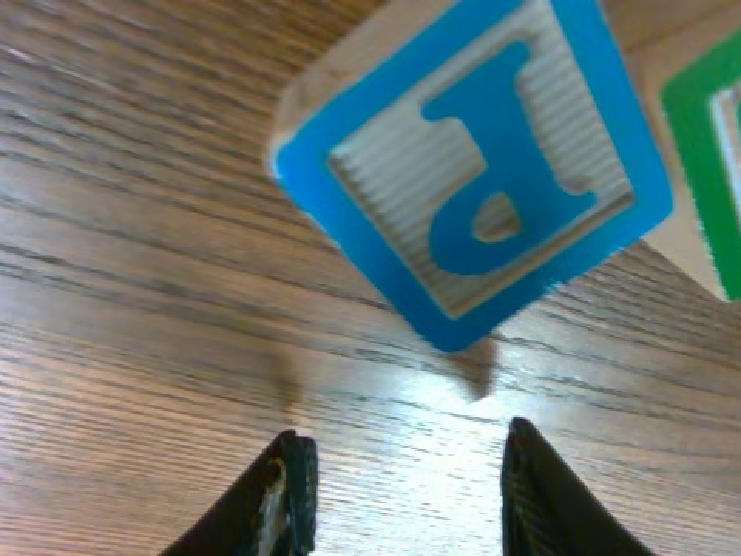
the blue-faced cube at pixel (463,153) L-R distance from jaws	Right by 8 millimeters.
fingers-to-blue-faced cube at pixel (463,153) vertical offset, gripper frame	Up by 62 millimeters.
